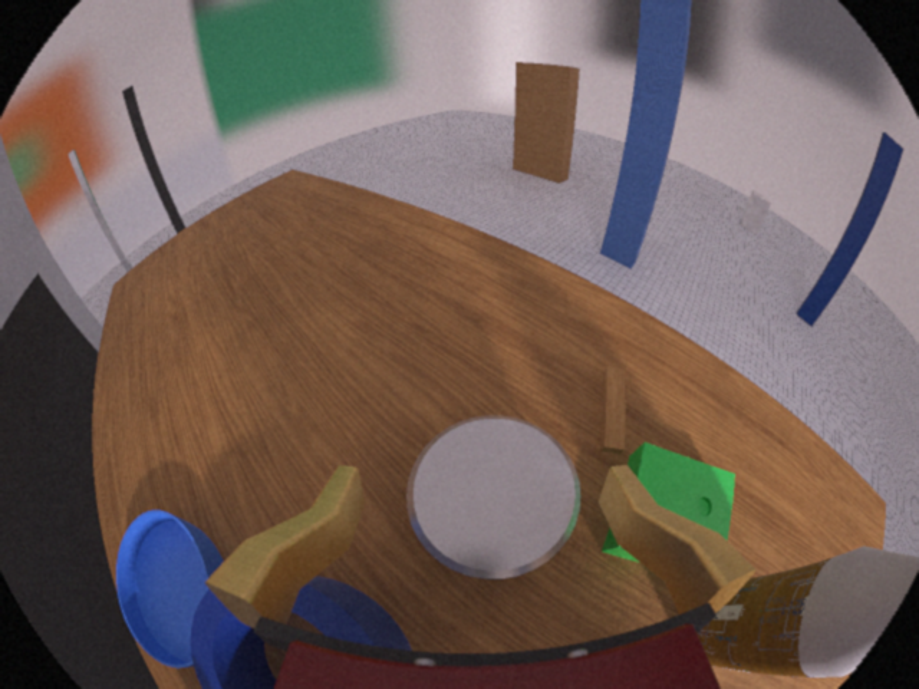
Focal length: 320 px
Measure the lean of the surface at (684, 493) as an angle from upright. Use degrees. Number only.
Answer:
90
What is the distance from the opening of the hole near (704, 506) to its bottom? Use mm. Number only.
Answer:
4
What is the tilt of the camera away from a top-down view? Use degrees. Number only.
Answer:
40
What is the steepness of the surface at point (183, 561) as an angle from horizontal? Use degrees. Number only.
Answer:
0
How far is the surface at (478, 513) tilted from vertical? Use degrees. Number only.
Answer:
90
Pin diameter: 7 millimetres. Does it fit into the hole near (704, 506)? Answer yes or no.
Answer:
Yes
